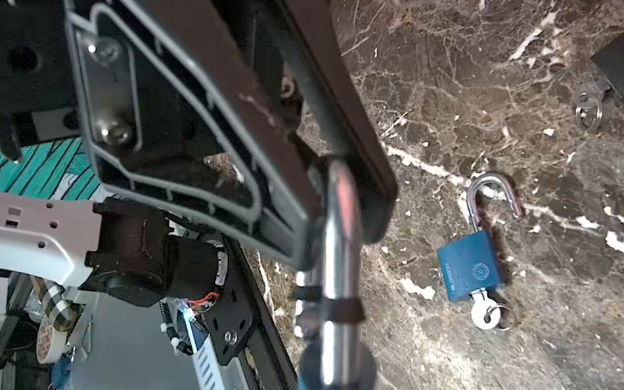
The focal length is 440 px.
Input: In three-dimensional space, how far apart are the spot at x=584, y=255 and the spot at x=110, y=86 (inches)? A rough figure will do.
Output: 10 inches
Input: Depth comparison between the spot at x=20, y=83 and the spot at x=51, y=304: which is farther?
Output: the spot at x=51, y=304
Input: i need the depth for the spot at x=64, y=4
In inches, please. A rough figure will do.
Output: 4 inches
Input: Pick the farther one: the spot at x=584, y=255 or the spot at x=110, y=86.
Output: the spot at x=584, y=255
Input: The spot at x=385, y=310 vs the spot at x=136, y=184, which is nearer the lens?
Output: the spot at x=136, y=184
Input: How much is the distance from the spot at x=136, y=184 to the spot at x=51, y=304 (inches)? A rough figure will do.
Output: 36 inches
